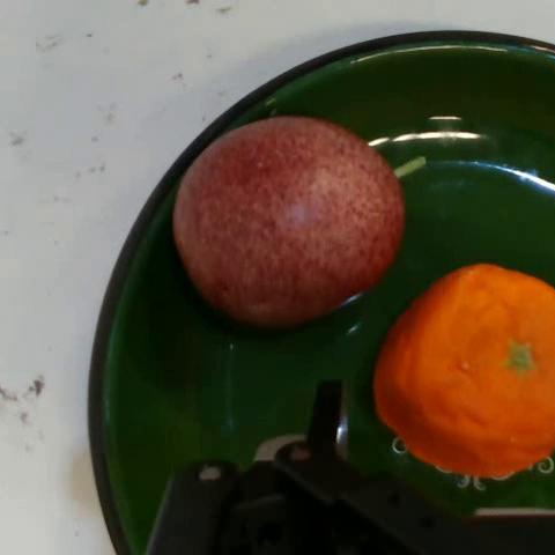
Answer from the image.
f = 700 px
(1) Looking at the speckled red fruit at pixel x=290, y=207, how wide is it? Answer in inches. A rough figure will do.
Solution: Just about 3 inches.
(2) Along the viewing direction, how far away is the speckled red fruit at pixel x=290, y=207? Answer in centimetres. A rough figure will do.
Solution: Estimated at 19 centimetres.
